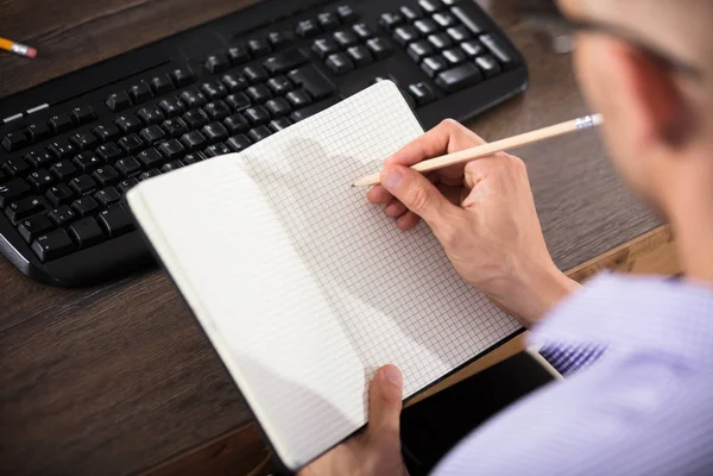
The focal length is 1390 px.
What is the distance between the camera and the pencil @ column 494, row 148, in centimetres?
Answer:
It's 88.9 centimetres away.
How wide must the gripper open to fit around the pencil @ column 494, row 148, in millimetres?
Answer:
My estimate is 6 millimetres.
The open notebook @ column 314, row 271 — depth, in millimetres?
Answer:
885 millimetres.
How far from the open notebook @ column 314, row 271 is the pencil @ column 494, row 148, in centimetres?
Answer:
~14.0 centimetres
